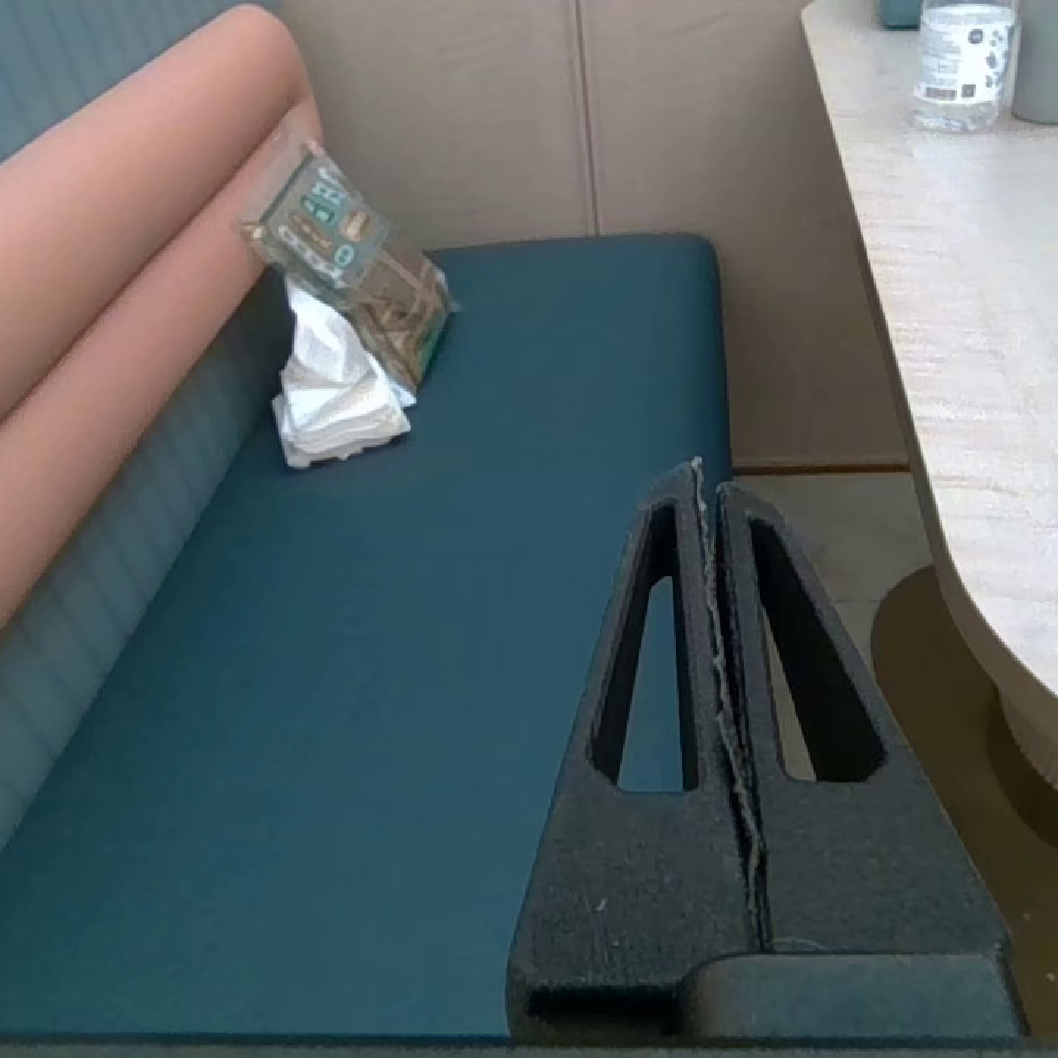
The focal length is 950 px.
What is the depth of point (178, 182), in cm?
88.6
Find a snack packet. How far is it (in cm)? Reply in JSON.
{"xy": [351, 256], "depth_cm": 109.7}
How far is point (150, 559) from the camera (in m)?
0.91
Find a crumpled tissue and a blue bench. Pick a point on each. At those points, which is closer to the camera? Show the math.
Crumpled tissue: pixel (335, 388), depth ≈ 105.1 cm
Blue bench: pixel (332, 663), depth ≈ 81.2 cm
Depths: 81.2 < 105.1
Closer: blue bench
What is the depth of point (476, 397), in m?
1.12
